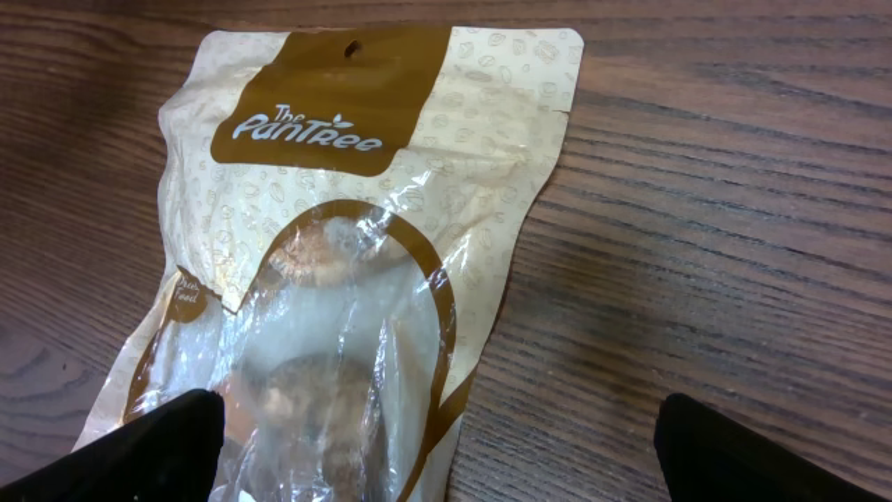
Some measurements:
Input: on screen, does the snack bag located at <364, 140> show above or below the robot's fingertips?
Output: Above
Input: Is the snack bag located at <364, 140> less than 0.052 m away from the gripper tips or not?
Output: No
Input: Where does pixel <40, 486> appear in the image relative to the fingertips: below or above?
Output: Below
